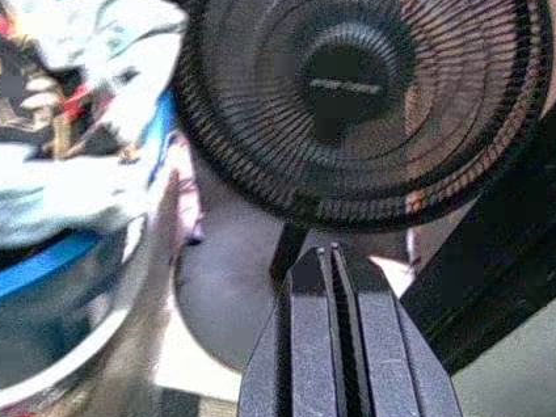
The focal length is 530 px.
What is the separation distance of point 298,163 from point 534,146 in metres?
0.208

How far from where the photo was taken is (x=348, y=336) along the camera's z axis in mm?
80

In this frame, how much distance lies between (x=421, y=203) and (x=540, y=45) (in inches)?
6.80

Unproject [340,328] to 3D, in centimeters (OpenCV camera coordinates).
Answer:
(1.0, 1.8, 8.2)

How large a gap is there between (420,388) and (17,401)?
0.370 meters

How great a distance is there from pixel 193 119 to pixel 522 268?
32.1cm

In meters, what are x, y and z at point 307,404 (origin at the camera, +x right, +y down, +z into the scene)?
(0.004, 0.026, 0.070)

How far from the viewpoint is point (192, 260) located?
0.860 metres

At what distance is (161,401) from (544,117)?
0.602 metres

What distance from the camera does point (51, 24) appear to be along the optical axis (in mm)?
347

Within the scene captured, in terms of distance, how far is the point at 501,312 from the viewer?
0.486m

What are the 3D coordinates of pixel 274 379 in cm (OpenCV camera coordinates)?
(0.0, 2.4, 7.5)

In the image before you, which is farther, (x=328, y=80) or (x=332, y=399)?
(x=328, y=80)

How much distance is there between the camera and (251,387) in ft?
0.245

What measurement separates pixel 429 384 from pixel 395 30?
1.364 ft

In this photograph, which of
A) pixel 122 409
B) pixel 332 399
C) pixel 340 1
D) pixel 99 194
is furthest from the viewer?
pixel 122 409

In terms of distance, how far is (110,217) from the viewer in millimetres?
279

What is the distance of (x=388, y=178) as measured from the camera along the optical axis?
51.4 centimetres

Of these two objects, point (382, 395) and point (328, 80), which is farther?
point (328, 80)

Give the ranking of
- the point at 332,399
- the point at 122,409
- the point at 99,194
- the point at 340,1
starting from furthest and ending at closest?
1. the point at 122,409
2. the point at 340,1
3. the point at 99,194
4. the point at 332,399

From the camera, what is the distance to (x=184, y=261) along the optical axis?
854mm

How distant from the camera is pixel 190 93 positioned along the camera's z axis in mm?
479
